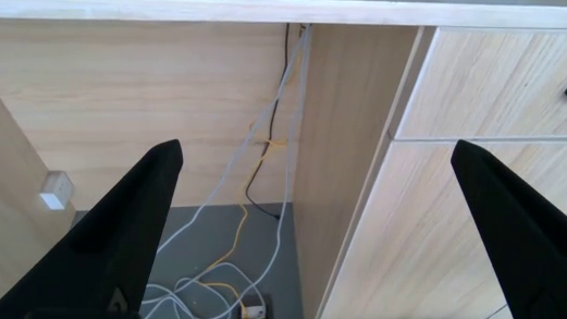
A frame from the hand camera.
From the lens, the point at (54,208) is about 41.8 in away.
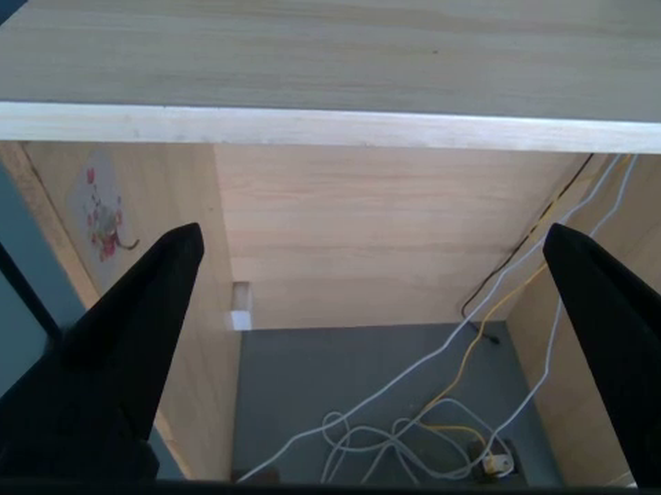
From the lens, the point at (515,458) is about 40.5 in away.
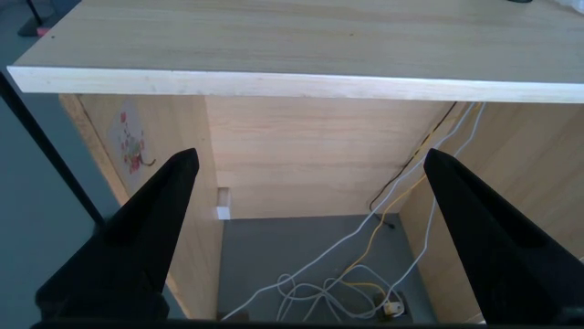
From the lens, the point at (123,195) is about 12.3 in away.
